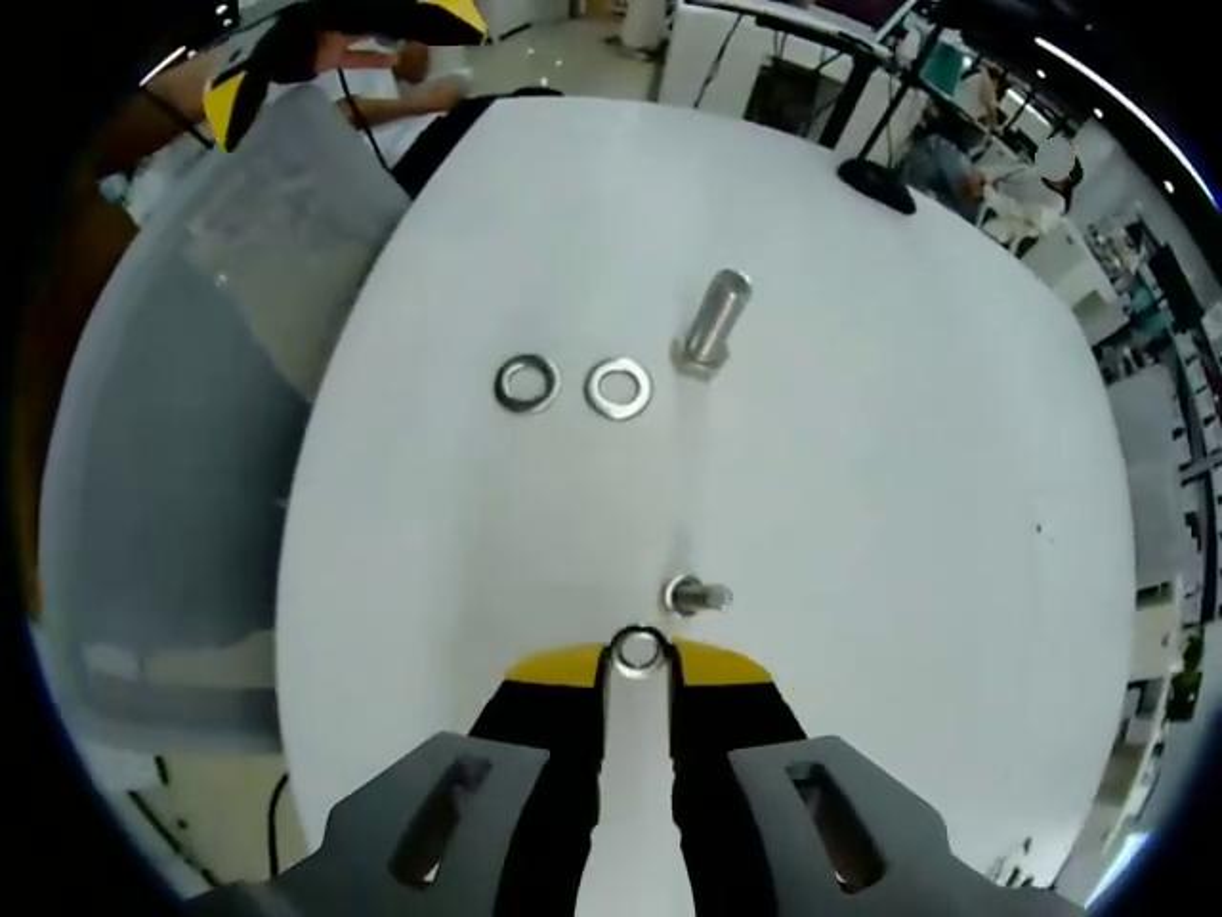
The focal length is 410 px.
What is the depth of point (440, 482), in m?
0.192
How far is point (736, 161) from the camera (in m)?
0.305
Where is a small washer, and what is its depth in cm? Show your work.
Pixel: (613, 409)
Edge pixels: (585, 388), (650, 388)
Span in pixels = 650 - 585 = 65 px
Physical span ≈ 3.5 cm
Distance = focal length * physical span / span in pixels = 410 * 3.5 / 65 = 22.1 cm
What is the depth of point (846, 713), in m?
0.174
